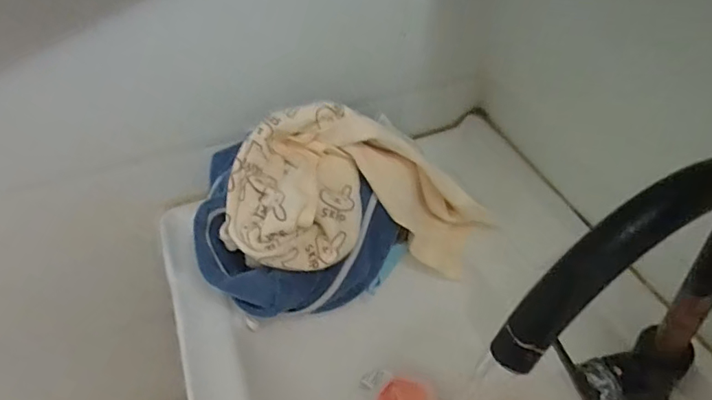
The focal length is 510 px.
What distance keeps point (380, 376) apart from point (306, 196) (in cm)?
24.7

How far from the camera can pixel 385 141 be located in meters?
0.522

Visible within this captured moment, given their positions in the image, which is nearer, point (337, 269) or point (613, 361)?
point (613, 361)

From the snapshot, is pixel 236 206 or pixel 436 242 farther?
pixel 436 242

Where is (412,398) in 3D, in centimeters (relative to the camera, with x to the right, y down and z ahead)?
(6.4, 22.2, 57.1)

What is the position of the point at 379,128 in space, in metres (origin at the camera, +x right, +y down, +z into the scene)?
(0.024, -0.073, 0.524)

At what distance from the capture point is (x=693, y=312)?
37.0 centimetres

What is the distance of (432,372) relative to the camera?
0.607 m

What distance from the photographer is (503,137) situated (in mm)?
700

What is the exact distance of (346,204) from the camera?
0.504 meters

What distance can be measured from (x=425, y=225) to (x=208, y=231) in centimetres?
25.2

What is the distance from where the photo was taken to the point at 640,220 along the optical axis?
0.748 ft

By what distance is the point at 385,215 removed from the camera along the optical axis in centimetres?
53.7

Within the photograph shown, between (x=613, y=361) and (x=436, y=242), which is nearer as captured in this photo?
(x=613, y=361)

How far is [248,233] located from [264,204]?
3.2cm

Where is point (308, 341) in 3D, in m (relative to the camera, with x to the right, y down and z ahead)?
(-0.054, 0.161, 0.581)

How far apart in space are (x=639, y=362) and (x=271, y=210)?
35.0 centimetres

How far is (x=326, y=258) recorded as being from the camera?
493 mm

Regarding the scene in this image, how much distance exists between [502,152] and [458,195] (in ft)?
0.538

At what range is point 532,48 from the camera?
2.116ft

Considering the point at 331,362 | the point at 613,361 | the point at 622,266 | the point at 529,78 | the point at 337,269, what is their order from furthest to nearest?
1. the point at 529,78
2. the point at 331,362
3. the point at 337,269
4. the point at 613,361
5. the point at 622,266

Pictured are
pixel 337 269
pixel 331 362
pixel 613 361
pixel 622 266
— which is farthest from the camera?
pixel 331 362

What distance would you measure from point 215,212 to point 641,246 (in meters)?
0.417
